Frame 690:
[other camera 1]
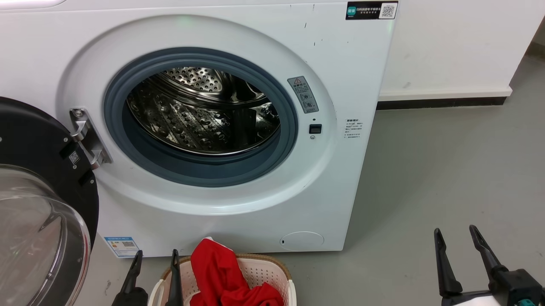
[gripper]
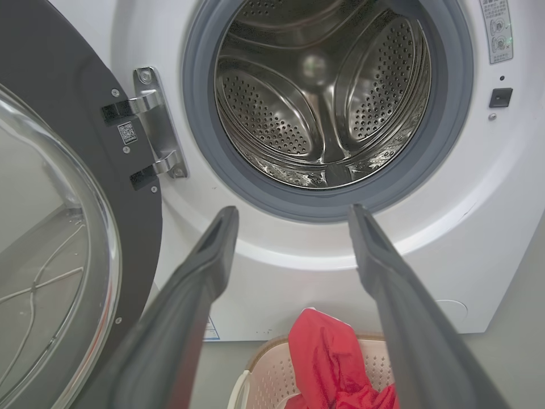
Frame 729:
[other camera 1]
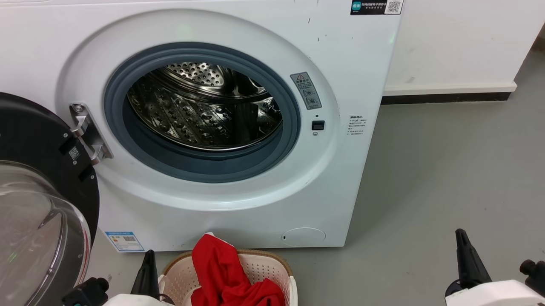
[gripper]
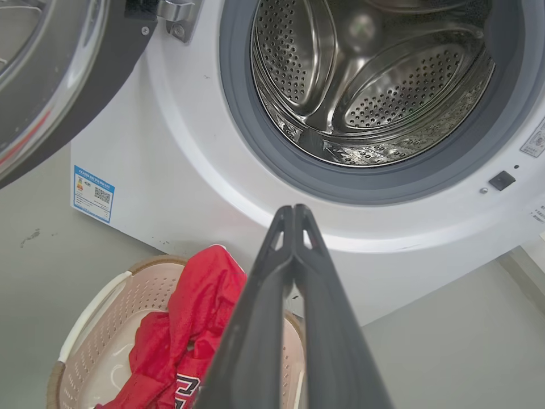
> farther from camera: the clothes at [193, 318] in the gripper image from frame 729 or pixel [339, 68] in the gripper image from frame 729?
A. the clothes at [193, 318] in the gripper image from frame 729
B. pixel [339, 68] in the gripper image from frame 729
B
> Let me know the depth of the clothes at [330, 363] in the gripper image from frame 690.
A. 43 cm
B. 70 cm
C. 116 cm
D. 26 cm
A
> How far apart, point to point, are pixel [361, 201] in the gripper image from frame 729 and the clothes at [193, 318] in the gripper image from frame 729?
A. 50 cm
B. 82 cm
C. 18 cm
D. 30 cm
D
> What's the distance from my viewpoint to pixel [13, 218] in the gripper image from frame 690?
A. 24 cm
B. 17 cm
A
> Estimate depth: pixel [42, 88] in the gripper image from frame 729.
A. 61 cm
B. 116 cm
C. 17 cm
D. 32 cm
C
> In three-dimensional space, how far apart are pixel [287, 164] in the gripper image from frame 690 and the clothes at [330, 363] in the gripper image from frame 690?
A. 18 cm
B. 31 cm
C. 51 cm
C
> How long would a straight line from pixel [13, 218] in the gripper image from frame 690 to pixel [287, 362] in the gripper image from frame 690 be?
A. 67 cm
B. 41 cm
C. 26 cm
B
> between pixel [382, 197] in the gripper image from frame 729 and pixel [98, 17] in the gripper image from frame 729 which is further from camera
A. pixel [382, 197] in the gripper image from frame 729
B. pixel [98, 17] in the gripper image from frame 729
A
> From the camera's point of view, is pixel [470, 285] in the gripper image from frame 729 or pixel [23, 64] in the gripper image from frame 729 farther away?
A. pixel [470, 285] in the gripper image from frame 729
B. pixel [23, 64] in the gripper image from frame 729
A
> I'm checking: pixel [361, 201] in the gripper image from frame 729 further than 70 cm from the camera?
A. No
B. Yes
A
